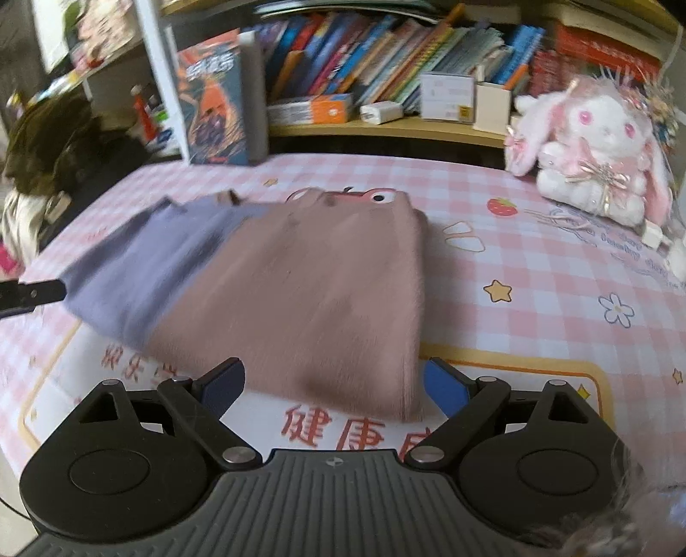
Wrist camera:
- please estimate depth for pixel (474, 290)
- 245 mm
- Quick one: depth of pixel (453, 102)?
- 404 mm
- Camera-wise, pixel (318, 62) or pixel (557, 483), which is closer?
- pixel (557, 483)
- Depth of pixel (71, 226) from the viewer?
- 482 mm
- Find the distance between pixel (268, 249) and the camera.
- 276 mm
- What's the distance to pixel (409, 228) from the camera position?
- 263 mm
